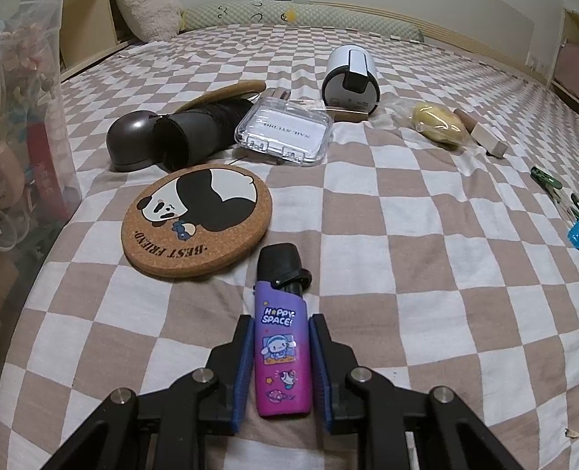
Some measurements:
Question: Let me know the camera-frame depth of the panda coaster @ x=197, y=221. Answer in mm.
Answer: I'd estimate 146 mm.

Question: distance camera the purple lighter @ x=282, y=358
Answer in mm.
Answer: I'd say 98 mm.

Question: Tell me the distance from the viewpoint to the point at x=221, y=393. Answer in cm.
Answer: About 7.2 cm.

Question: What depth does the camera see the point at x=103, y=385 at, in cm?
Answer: Its depth is about 8.6 cm.

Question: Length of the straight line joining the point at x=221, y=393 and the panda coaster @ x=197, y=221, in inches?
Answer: I'd say 3.9 in.

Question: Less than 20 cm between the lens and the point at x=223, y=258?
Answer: Yep

